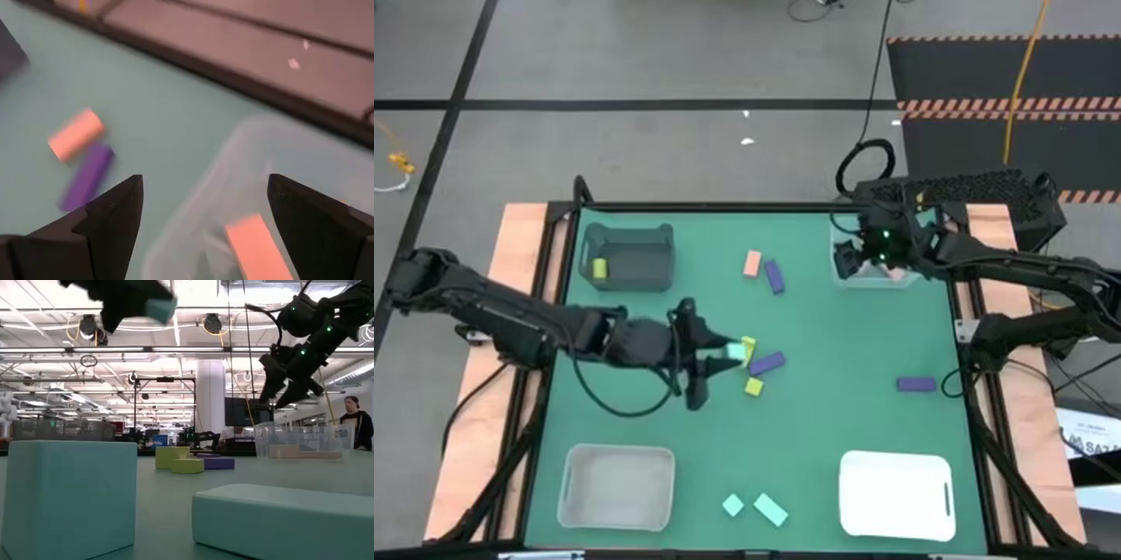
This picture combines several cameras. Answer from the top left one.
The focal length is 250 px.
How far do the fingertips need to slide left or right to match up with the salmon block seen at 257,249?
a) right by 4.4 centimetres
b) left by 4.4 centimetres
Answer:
a)
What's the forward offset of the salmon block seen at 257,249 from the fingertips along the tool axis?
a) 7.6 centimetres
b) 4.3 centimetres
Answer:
b)
